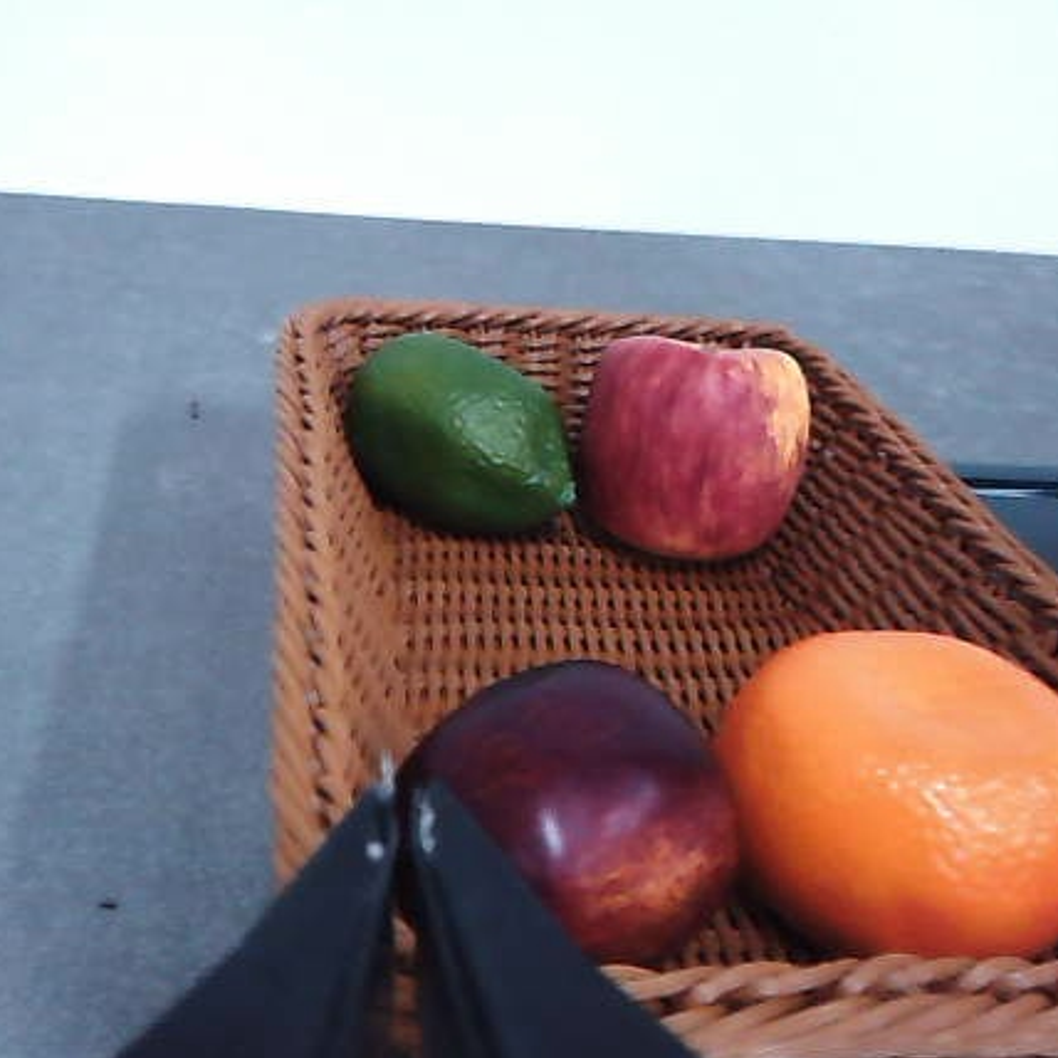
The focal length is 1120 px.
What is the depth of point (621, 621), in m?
0.346
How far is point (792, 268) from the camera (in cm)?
69.7
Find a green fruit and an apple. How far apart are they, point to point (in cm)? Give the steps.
Green fruit: pixel (458, 438), depth ~ 35.0 cm
Apple: pixel (693, 433), depth ~ 33.5 cm
Difference across the image ~ 6.9 cm
Depth difference = 35.0 - 33.5 = 1.5 cm
Distance = sqrt(difference across the image**2 + depth difference**2) = sqrt(6.9**2 + 1.5**2) = 7.1 cm
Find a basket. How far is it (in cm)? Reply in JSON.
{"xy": [401, 614], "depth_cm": 33.6}
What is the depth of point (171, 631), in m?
0.339
